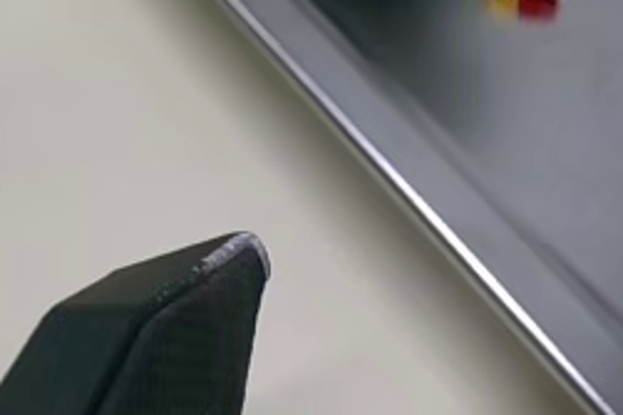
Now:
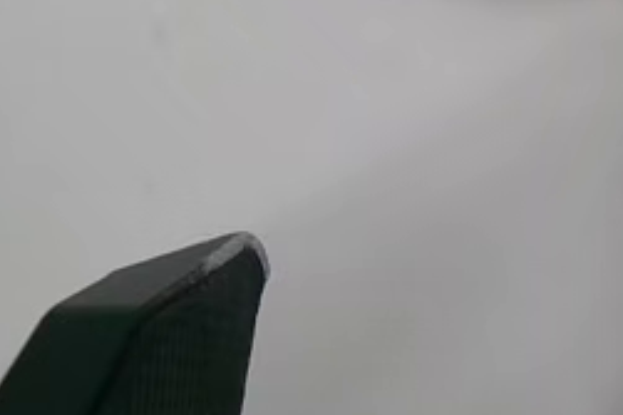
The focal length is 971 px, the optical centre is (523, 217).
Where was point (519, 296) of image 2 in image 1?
out of view
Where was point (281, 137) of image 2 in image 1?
out of view
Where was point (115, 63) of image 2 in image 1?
out of view
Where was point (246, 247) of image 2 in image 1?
on the gripper
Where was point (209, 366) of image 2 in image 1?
on the gripper
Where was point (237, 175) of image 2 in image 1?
out of view
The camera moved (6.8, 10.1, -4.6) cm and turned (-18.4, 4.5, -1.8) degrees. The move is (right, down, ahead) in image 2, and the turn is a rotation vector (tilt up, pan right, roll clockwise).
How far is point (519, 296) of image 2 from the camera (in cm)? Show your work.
Match in image 1: out of view, so can't triangulate
Depth ~ 16.0 cm
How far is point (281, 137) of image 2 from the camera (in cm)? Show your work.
Match in image 1: out of view, so can't triangulate
Depth ~ 16.3 cm
